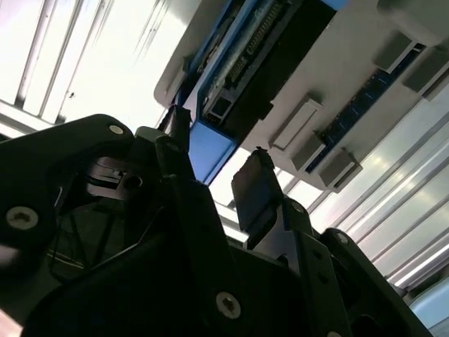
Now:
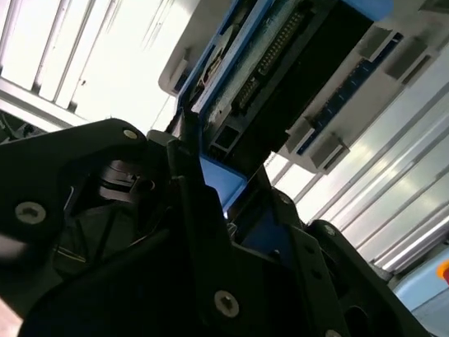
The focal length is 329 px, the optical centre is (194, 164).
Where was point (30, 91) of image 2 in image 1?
[13, 105]
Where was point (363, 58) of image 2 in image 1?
[379, 69]
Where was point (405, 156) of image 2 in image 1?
[421, 170]
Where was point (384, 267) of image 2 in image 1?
[398, 282]
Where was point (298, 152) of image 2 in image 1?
[307, 170]
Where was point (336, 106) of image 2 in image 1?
[349, 121]
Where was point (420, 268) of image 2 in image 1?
[435, 287]
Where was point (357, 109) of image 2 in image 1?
[370, 122]
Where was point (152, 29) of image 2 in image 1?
[146, 37]
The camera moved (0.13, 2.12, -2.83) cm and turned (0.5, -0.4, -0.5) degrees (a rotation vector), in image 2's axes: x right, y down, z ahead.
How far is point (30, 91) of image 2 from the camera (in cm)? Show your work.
Same point in image 1: (13, 105)
Lens distortion: small
Corrected for the turn = (13, 105) rotated by (-0.5, 0.4, 0.5) degrees = (17, 107)
Shift in y = 107 - 91 = 16 px
Pixels from centre = 107 - 164 = -57 px
Depth = (focal length * move down - pixels from centre * move ahead) / shift = (329 * 2.12 - (-57) * (-2.83)) / 16 = (697.48 - 161.31) / 16 = 536.17 / 16 = 33.5 cm
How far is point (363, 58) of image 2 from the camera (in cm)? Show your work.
Same point in image 1: (379, 69)
Lens distortion: small
Corrected for the turn = (379, 69) rotated by (-0.5, 0.4, 0.5) degrees = (382, 73)
Shift in x = 382 - 363 = 19 px
Pixels from centre = 382 - 194 = 188 px
Depth = (focal length * move right - pixels from centre * move ahead) / shift = (329 * 0.13 - 188 * (-2.83)) / 19 = (42.77 - (-532.04)) / 19 = 574.81 / 19 = 30.3 cm
